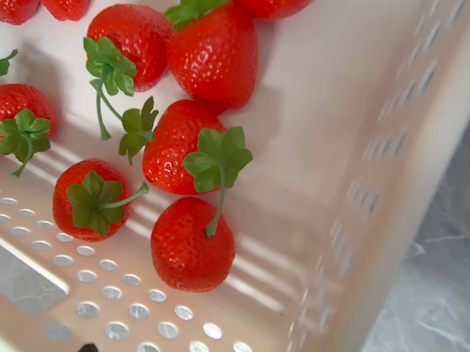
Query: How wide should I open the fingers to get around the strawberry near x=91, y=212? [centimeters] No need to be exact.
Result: roughly 4 centimeters
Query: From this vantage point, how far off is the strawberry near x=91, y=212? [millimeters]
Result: Approximately 152 millimeters.
